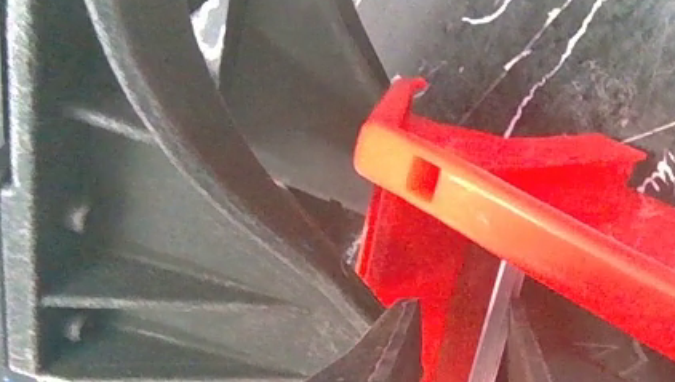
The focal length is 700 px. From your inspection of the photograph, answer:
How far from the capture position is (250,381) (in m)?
0.15

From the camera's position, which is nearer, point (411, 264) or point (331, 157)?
point (411, 264)

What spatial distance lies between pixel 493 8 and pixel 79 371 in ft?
0.46

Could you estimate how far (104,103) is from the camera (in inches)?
4.78

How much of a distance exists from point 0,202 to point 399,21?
13.6cm

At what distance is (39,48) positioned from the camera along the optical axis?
10.8 centimetres

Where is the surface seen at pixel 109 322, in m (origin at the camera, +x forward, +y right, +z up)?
(0.155, -0.047, -0.028)

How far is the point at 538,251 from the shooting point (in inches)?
4.41

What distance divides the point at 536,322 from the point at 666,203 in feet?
0.22

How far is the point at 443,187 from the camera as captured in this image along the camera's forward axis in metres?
0.12

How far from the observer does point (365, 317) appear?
145 mm

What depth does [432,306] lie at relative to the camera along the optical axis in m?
0.17

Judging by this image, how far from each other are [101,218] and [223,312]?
1.20 inches

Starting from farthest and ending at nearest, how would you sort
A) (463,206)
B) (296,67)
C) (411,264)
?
(296,67) → (411,264) → (463,206)

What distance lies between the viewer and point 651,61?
0.16 meters

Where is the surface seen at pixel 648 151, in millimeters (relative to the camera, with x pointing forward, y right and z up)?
(164, 78, 10)

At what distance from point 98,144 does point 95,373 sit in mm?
49

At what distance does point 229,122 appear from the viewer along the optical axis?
0.13 metres

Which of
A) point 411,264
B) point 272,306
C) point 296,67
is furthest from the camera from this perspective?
point 296,67

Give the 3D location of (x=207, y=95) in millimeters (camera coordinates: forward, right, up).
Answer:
(122, -21, 16)

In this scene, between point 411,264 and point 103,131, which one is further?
point 411,264

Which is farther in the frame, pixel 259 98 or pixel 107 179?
pixel 259 98
